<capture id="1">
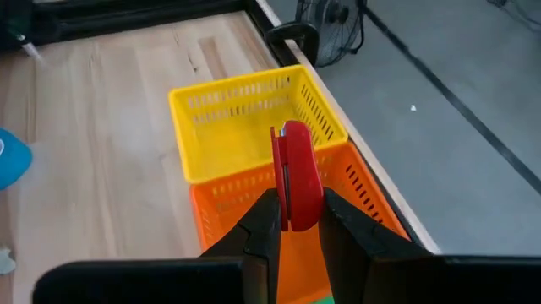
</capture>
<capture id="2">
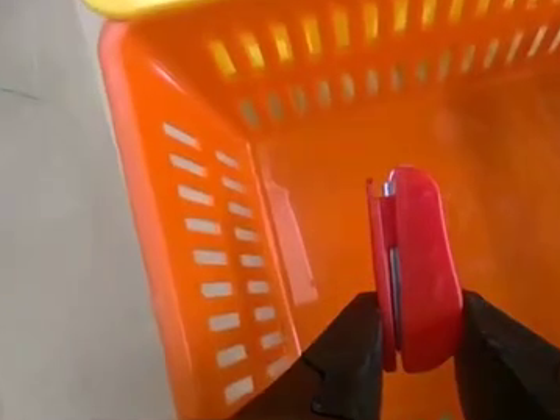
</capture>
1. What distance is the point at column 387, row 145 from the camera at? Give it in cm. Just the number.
14.9
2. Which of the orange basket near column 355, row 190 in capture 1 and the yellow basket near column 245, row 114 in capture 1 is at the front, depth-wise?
orange basket
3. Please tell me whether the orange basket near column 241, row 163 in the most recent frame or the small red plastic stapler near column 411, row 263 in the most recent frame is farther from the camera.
orange basket
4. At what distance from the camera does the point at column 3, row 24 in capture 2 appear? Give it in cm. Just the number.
17.6
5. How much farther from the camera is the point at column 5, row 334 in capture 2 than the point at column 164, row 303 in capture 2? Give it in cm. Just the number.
6.4
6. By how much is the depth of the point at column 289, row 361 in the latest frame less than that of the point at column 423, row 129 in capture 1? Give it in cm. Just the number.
124.7
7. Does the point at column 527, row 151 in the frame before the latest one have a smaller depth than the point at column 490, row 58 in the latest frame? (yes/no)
No
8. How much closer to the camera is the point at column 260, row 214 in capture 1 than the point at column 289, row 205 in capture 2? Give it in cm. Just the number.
7.0
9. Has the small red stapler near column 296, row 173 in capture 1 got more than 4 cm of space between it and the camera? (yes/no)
Yes
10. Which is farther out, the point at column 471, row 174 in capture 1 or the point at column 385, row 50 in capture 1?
point at column 385, row 50 in capture 1
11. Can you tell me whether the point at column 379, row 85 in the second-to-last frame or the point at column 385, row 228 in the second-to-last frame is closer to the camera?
point at column 385, row 228 in the second-to-last frame
